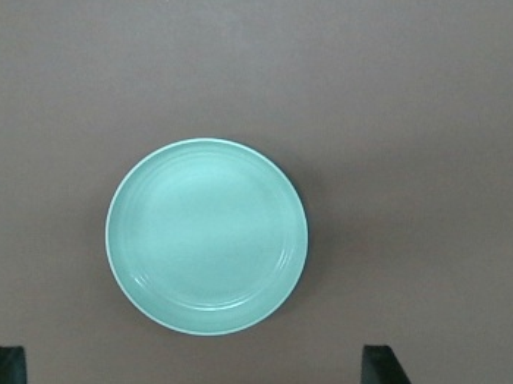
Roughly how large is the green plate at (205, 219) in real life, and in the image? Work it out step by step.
Actual size ≈ 19.8 cm
Opposite edges: (106, 237), (307, 237)
Size in the image = 307 - 106 = 201 px
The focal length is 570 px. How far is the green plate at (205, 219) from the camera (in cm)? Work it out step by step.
Depth = focal length * actual size / size in the image = 570 * 19.8 / 201 = 56.1 cm
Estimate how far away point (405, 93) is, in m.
0.556
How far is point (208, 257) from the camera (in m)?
0.577
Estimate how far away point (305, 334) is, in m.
0.586
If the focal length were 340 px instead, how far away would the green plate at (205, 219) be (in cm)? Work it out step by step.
Depth = focal length * actual size / size in the image = 340 * 19.8 / 201 = 33.5 cm
